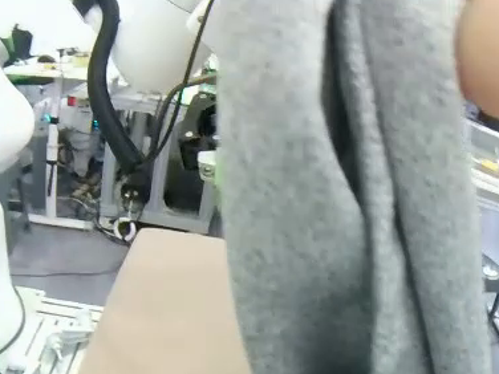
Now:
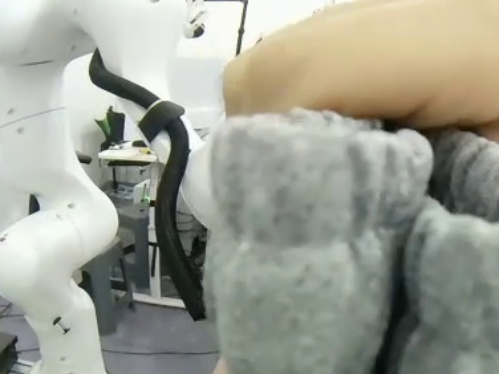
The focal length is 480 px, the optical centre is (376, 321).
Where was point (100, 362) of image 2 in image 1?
[5, 271]
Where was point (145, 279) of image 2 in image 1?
[41, 199]
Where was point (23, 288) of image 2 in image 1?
out of view
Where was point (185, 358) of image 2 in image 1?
[80, 279]
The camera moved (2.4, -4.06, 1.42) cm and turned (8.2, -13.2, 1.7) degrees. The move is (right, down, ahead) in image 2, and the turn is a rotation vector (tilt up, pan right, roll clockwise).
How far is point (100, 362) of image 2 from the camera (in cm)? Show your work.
Same point in image 1: (5, 271)
Lens distortion: too large to triangulate
Depth ~ 71.6 cm
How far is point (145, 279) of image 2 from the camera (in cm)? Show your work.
Same point in image 1: (41, 199)
Lens distortion: too large to triangulate
Depth ~ 249.9 cm
